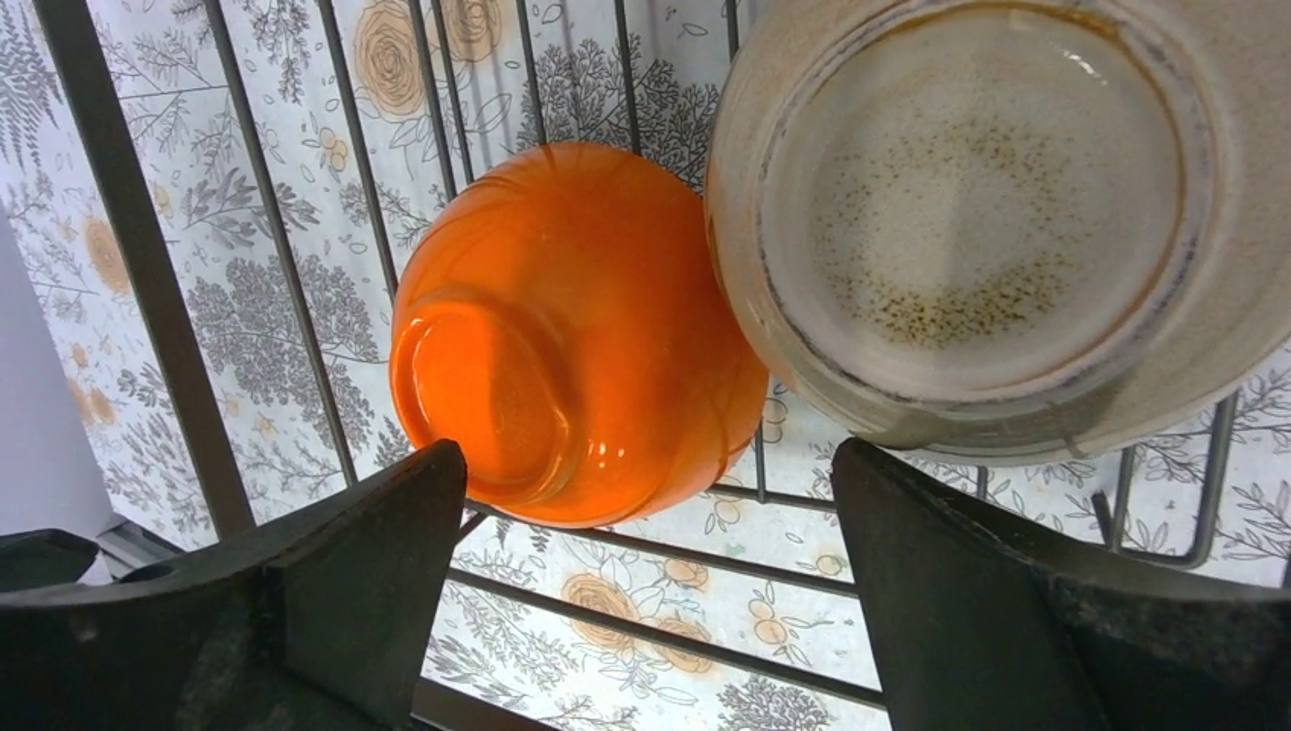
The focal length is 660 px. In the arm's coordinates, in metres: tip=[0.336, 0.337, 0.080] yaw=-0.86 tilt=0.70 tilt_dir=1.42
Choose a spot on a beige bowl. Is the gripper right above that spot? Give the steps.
Beige bowl: at (997, 194)
Spot straight below the gripper: (677, 429)
Offset right in the picture: about 0.062 m
Offset up in the picture: about 0.061 m
Picture right, in the arm's axes = (cos(yaw), sin(yaw)) = (cos(-0.86), sin(-0.86)) = (0.652, -0.758)
Picture up, in the arm's axes = (-sin(yaw), cos(yaw)) = (0.758, 0.652)
Move = offset right * picture right + offset up * picture up = 0.062 * (0.652, -0.758) + 0.061 * (0.758, 0.652) = (0.087, -0.007) m
Goal = tip + move = (0.336, 0.337) + (0.087, -0.007) = (0.423, 0.330) m
Length of the move = sqrt(0.087^2 + (-0.007)^2) = 0.087 m
Lined up (within 0.02 m)? 0.087 >= 0.02, so no
